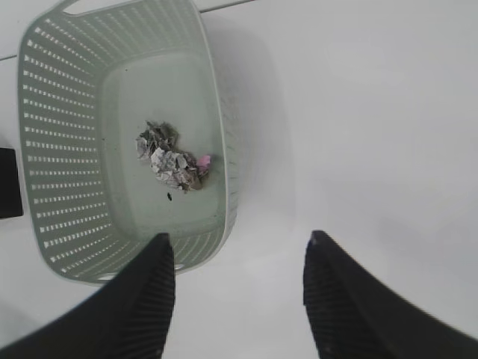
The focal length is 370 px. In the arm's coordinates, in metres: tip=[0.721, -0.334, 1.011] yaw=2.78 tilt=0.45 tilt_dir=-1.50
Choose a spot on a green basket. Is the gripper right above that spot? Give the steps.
Green basket: at (45, 149)
Where the gripper would land: (280, 188)
Offset right in the image ≈ -0.189 m
Offset up in the image ≈ 0.036 m
Image right, in the arm's axes = (cos(yaw), sin(yaw)) = (cos(2.78), sin(2.78)) = (-0.935, 0.354)
Image up, in the arm's axes = (-sin(yaw), cos(yaw)) = (-0.354, -0.935)
Move = offset right · image right + offset up · image up = -0.189 · (-0.935, 0.354) + 0.036 · (-0.354, -0.935) = (0.164, -0.101) m
Goal = tip + move = (0.721, -0.334) + (0.164, -0.101) = (0.885, -0.435) m
Length of the move = √(0.164² + (-0.101)²) = 0.193 m
Lined up (within 0.02 m)? 0.193 ≥ 0.02, so no
